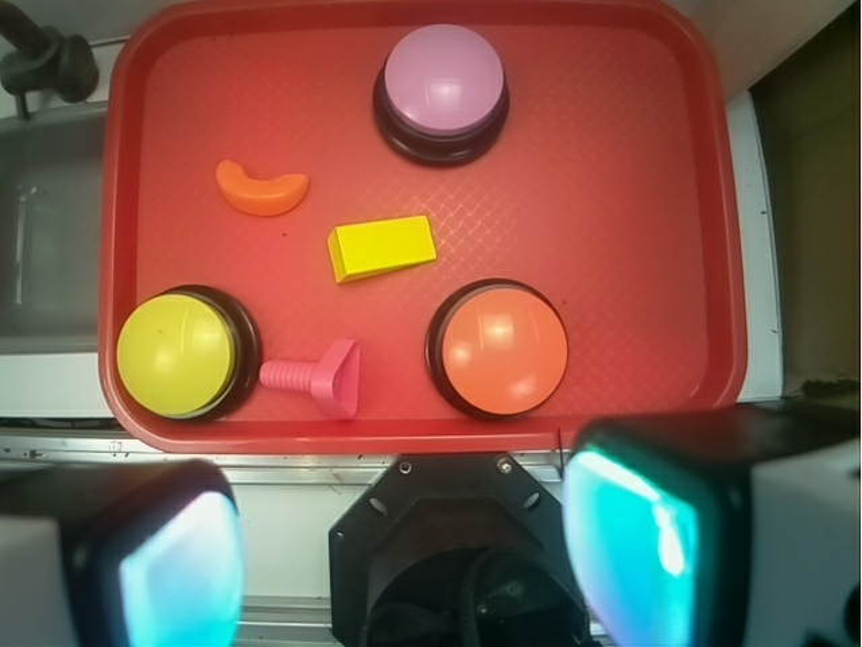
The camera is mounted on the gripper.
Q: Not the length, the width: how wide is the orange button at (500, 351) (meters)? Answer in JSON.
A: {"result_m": 0.082}
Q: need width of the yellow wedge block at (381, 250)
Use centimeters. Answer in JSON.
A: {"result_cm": 3.1}
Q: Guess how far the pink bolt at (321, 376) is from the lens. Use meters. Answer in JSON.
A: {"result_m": 0.246}
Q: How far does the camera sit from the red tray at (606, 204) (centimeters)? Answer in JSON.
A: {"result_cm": 28.7}
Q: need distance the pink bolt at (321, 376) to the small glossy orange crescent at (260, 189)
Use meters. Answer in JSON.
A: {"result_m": 0.125}
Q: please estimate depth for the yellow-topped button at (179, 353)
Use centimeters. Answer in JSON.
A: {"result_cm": 25.6}
